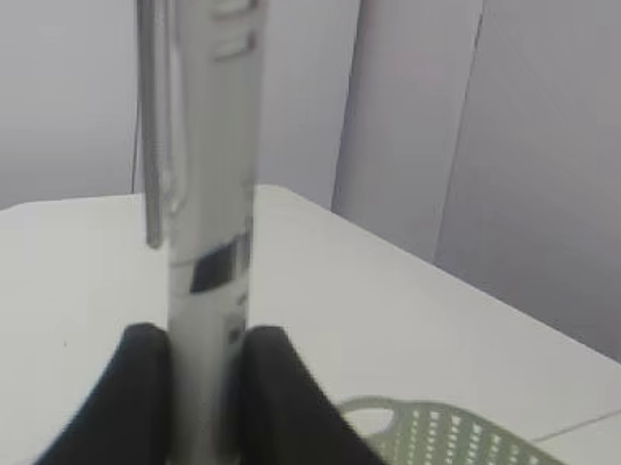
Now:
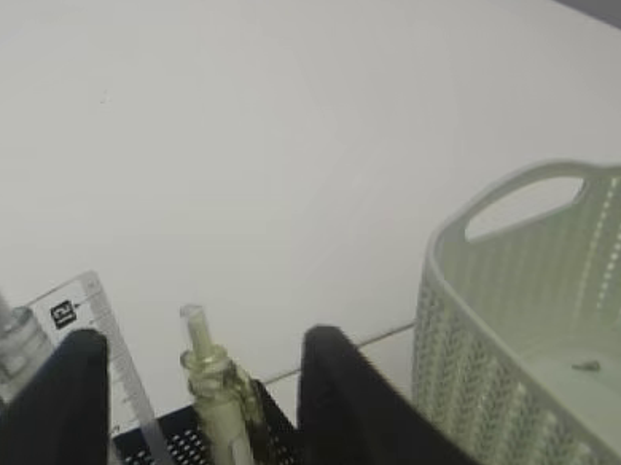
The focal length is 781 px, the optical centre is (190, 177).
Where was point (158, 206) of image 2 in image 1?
hidden
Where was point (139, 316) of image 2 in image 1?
out of view
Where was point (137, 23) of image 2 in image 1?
[98, 278]
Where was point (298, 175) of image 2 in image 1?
hidden
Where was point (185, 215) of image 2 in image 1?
hidden
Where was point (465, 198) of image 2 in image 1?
hidden
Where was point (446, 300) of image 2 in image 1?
out of view
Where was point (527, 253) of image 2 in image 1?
out of view
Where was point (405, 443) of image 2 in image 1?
on the gripper
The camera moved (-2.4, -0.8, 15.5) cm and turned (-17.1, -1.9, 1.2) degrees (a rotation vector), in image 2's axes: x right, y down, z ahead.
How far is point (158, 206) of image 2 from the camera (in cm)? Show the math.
Match in image 1: hidden, so can't triangulate
Depth by eye ≈ 43.2 cm
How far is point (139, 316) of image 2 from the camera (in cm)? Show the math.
Match in image 1: out of view, so can't triangulate
Depth by eye ≈ 36.0 cm
